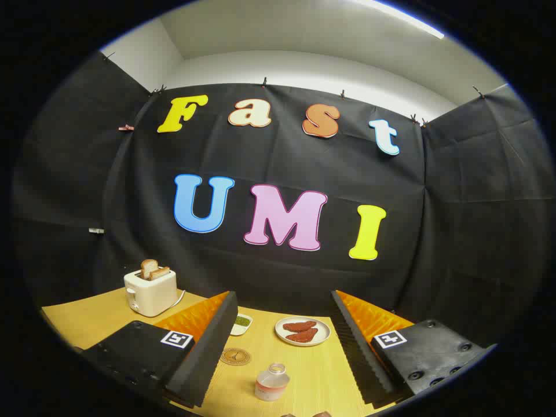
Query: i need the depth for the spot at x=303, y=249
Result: roughly 803 millimeters
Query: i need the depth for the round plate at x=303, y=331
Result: roughly 521 millimeters
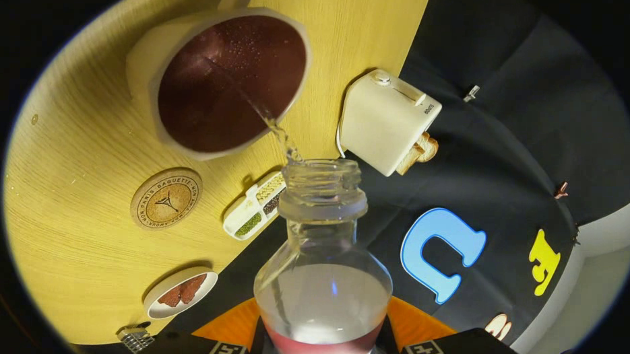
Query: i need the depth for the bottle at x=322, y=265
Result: roughly 80 millimeters
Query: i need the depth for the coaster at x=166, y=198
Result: roughly 198 millimeters
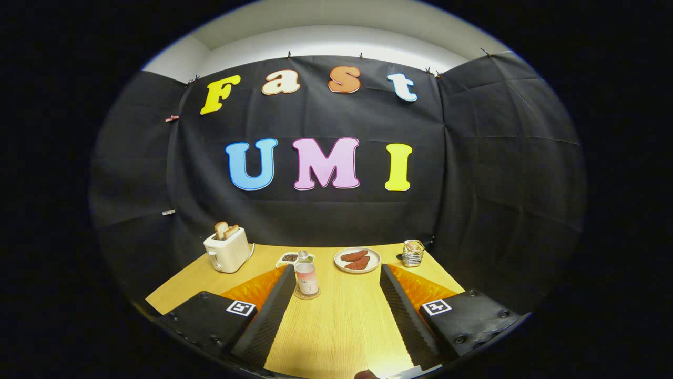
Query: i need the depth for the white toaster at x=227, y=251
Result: roughly 526 millimeters
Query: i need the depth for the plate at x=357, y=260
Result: roughly 682 millimeters
